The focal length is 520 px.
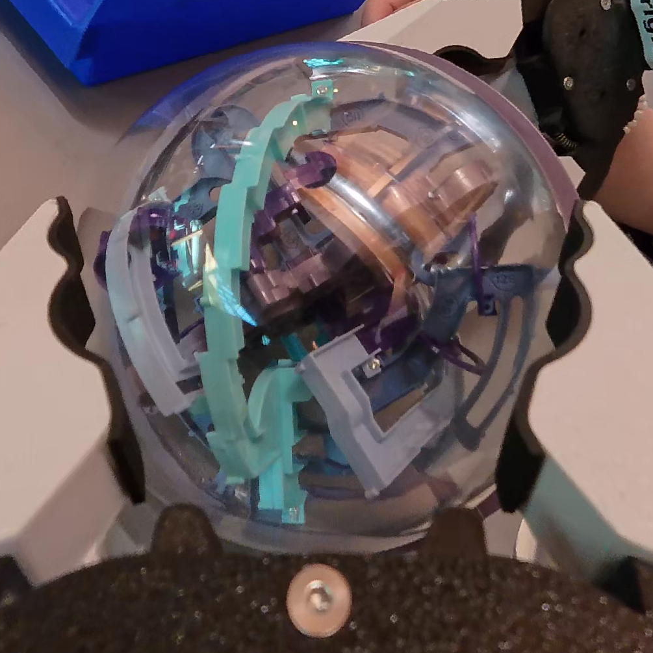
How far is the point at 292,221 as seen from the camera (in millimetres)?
124

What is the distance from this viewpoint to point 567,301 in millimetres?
100

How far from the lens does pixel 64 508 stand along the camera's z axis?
6.7 centimetres

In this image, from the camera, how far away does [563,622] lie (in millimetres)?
54

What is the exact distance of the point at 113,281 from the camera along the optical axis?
125 millimetres

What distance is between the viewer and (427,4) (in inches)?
7.31

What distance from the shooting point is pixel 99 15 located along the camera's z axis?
0.645 ft

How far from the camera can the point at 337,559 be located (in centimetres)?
5.8

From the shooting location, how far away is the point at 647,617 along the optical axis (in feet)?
0.191
